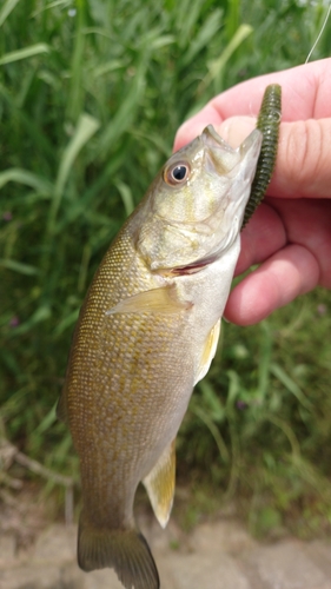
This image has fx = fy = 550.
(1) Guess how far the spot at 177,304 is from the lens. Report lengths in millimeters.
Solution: 238
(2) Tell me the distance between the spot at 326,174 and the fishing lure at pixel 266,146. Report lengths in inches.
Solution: 1.2
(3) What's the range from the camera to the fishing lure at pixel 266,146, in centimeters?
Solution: 23.3
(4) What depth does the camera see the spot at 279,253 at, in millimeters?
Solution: 305
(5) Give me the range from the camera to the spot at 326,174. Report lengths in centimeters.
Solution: 24.1
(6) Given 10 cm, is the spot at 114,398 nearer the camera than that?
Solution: No.
